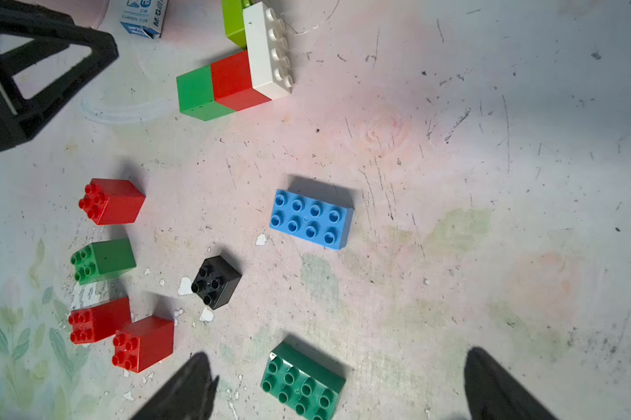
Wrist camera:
the white brick at x=265, y=27 camera depth (inches): 10
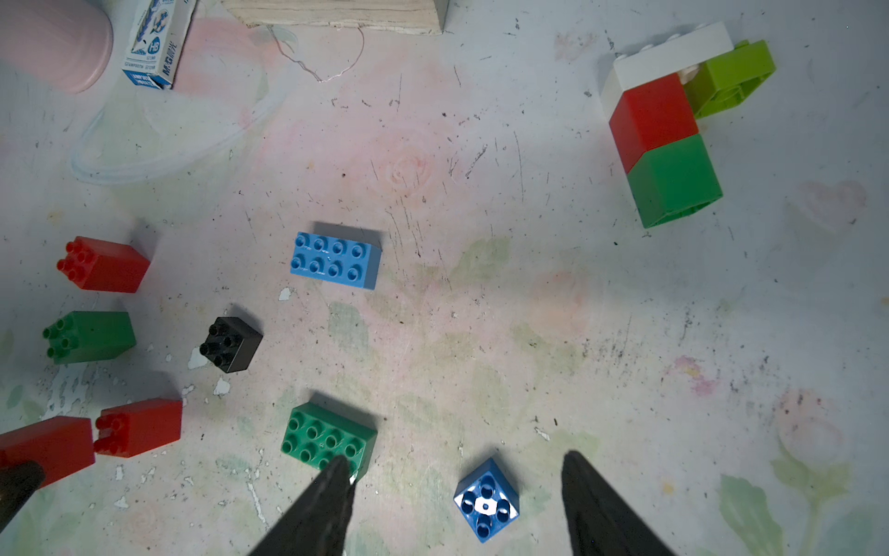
the long green brick at x=322, y=435 camera depth (inches): 9
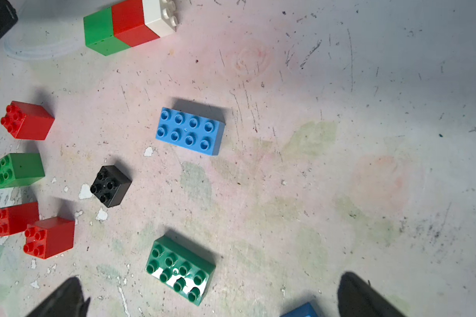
the green brick at x=176, y=266 camera depth (inches): 10
